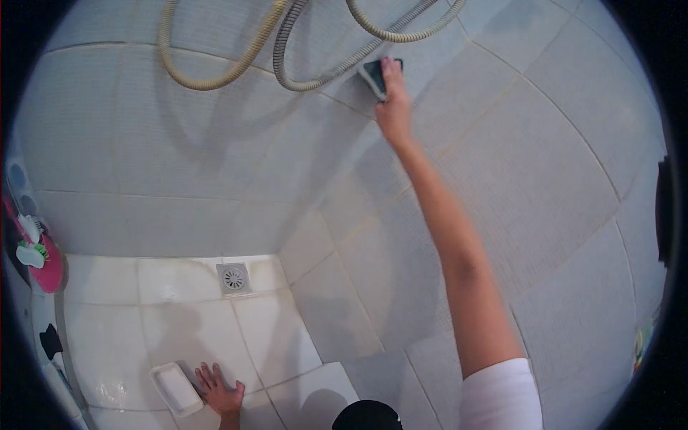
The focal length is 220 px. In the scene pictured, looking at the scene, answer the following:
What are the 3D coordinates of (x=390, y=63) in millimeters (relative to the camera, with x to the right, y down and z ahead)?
(90, -254, 307)

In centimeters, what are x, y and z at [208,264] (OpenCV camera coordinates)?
(-42.2, 17.3, 61.2)

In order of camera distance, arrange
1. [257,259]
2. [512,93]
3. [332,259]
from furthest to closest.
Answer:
[257,259] → [332,259] → [512,93]

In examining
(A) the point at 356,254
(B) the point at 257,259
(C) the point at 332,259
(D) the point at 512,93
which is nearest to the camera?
(D) the point at 512,93

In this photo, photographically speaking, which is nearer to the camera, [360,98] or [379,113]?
[379,113]

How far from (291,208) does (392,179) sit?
0.974 feet

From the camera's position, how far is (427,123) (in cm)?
39.9

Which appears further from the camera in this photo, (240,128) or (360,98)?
(360,98)

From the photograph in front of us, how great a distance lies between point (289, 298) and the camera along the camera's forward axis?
72.1 cm

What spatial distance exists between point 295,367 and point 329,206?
1.705ft

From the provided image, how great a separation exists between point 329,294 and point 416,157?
0.46 metres

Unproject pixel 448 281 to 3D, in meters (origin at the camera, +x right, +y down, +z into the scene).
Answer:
(0.138, 0.087, 0.238)

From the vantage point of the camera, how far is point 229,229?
562 millimetres

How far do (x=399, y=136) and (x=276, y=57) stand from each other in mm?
211

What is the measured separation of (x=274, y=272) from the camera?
2.460 ft

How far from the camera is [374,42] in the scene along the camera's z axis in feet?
0.90

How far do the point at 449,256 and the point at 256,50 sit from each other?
0.33m

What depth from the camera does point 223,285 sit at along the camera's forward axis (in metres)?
0.60

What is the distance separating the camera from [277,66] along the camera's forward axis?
0.22m

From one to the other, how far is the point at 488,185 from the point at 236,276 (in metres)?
0.74

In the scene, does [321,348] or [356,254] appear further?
[321,348]

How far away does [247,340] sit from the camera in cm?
52.7

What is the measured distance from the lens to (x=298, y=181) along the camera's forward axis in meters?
0.52
